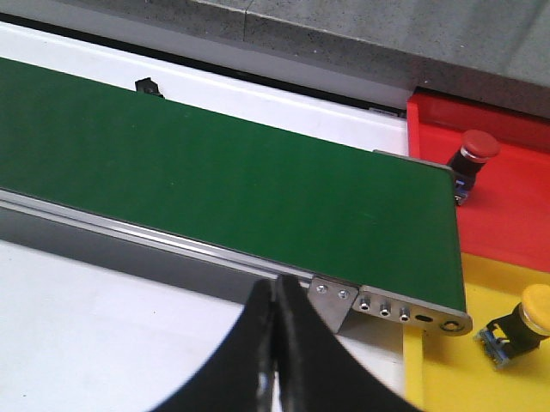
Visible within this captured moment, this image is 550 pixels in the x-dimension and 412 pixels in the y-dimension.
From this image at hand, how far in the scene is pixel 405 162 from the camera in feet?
1.28

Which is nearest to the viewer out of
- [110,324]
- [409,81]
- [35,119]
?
[110,324]

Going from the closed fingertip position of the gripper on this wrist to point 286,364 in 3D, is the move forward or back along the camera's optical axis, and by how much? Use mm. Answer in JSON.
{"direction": "back", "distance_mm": 32}

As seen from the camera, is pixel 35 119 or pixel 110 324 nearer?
pixel 110 324

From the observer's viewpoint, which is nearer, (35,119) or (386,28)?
(35,119)

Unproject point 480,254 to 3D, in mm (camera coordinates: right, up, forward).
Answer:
(185, -52, 380)

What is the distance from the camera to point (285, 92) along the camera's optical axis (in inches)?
22.54

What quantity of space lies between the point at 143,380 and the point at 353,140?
353 millimetres

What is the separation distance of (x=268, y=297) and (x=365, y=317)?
11.07 inches

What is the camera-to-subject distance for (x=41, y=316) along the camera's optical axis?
12.73 inches

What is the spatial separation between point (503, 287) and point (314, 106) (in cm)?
30.5

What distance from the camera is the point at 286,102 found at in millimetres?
558

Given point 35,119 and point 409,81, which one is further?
point 409,81

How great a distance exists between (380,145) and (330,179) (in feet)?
0.61

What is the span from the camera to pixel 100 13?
555mm

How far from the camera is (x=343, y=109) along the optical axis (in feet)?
1.85

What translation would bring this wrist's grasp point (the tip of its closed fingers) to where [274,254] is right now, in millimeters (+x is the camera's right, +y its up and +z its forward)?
(-2, -10, 188)

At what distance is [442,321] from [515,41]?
432 millimetres

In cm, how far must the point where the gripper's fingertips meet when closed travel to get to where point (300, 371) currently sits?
4.5

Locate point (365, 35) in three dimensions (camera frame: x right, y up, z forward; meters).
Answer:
(0.110, 0.190, 0.505)

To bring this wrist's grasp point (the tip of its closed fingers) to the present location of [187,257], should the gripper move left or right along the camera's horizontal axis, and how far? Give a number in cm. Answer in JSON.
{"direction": "left", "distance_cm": 6.6}

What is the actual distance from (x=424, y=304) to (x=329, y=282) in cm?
6.6

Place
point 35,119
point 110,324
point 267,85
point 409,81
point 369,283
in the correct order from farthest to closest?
point 267,85 > point 409,81 > point 35,119 > point 110,324 > point 369,283

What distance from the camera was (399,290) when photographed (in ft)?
0.98

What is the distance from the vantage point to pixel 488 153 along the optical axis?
0.41m

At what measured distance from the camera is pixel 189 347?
12.69 inches

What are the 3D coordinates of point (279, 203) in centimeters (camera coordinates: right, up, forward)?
(0.6, -0.6, 33.7)
